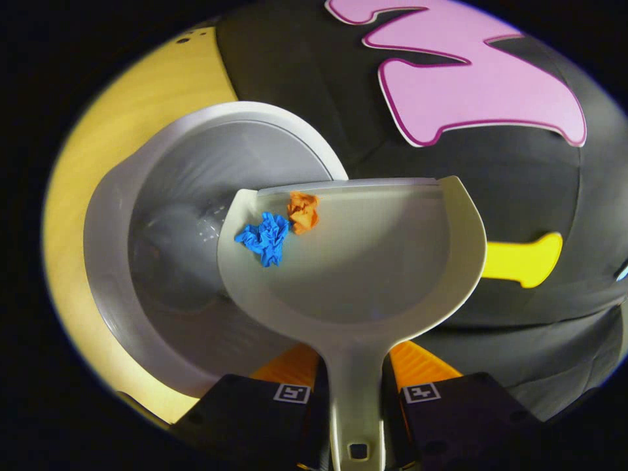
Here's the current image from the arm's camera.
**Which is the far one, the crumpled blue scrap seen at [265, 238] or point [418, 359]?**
The crumpled blue scrap seen at [265, 238].

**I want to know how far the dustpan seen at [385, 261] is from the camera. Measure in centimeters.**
15.3 centimeters.

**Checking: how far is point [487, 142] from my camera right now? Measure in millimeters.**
156 millimeters.

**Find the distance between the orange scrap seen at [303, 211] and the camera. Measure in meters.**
0.174 meters.

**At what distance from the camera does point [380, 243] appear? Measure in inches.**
6.2 inches.

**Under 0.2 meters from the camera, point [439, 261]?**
Yes.

